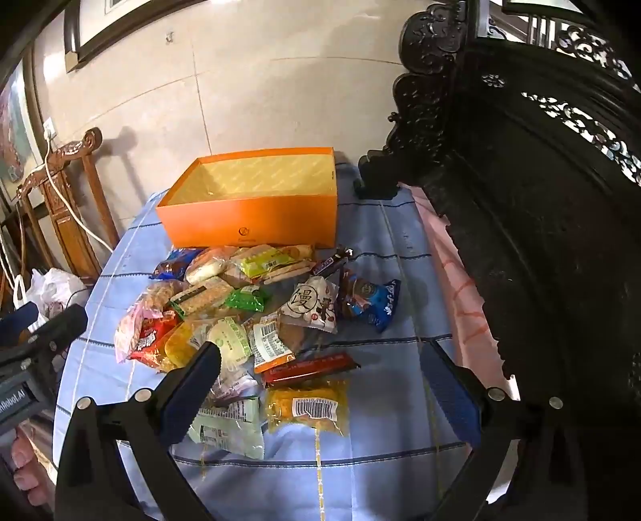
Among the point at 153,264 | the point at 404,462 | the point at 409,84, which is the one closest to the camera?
the point at 404,462

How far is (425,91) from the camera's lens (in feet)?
1.206

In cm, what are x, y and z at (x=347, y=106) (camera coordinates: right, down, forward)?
(6.5, -38.1, 47.3)

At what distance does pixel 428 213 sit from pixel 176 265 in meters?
0.534

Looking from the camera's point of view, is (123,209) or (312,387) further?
(123,209)

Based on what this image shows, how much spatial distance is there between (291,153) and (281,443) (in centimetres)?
55.9

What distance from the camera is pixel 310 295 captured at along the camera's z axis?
13.12 inches

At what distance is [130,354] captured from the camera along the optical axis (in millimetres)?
277

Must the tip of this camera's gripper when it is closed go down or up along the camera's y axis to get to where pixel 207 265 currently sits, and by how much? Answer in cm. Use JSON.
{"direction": "up", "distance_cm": 4.6}

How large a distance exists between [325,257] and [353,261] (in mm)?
52

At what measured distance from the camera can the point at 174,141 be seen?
51.1 cm

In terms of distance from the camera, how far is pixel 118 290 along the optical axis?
0.399 m

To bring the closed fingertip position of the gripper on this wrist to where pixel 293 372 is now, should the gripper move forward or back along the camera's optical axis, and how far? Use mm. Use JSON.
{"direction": "forward", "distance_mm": 162}

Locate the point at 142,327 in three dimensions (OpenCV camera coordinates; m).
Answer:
(-0.282, 0.088, 0.311)

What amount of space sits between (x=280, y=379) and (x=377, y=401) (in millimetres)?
130

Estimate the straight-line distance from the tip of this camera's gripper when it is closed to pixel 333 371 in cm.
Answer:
19.3

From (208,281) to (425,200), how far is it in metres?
0.506

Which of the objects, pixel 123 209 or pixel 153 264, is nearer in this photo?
pixel 153 264

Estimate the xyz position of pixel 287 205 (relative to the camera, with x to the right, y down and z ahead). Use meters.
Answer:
(-0.053, -0.107, 0.386)

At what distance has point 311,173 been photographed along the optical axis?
0.559 m

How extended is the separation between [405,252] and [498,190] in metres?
0.217

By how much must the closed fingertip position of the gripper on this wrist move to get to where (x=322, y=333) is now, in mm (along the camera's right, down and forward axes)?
(3, 52, 217)

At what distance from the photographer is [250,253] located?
0.397 meters

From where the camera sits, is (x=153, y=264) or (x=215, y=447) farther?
(x=153, y=264)

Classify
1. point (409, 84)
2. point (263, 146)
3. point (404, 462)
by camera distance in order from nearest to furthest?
1. point (404, 462)
2. point (409, 84)
3. point (263, 146)

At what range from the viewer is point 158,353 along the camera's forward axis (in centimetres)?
27.9

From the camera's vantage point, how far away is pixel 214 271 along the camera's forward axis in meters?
0.375
